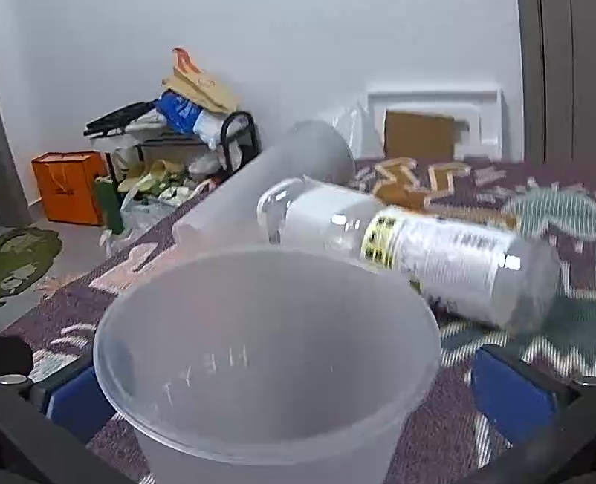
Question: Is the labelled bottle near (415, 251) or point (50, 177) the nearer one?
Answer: The labelled bottle near (415, 251)

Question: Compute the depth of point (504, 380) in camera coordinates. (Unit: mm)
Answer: About 114 mm

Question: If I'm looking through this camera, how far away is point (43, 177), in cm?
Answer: About 245.6 cm

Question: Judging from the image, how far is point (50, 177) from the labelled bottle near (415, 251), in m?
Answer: About 2.448 m

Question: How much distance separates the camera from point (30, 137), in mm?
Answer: About 2481 mm

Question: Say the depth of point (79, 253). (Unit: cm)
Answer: About 222.5 cm

